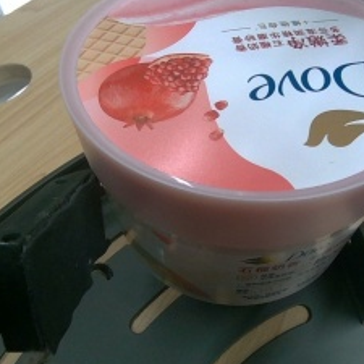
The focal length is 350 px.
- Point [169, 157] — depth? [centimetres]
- 6.4 centimetres
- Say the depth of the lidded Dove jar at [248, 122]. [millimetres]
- 67 millimetres
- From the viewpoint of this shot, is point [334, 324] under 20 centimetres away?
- yes
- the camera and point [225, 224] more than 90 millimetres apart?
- no
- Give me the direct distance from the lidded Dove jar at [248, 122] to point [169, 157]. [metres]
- 0.017 metres
